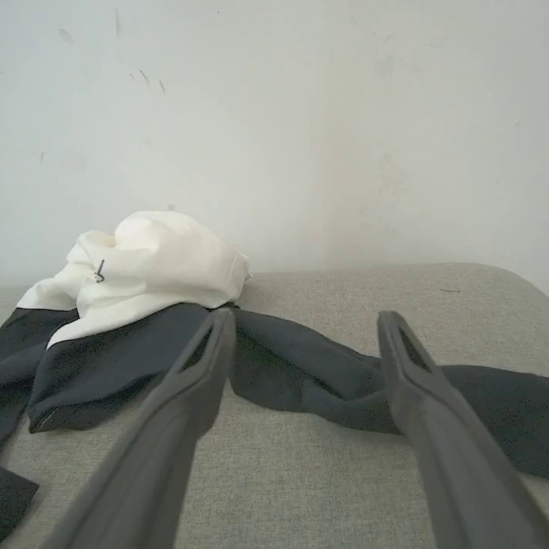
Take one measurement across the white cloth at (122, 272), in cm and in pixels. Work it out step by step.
Physical size ≈ 18.3 cm
Edge pixels: (24, 295), (231, 247)
Size in the image = √((231 - 24)² + (295 - 247)²) = 212 px
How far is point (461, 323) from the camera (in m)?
0.337
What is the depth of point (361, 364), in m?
0.243
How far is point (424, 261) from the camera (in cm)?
57.1
